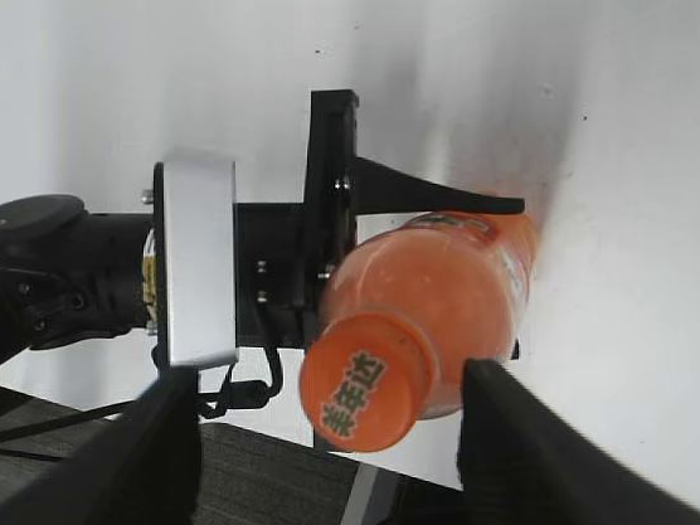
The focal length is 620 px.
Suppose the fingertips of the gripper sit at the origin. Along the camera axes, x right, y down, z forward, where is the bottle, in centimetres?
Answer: [2.5, -2.0, 4.6]
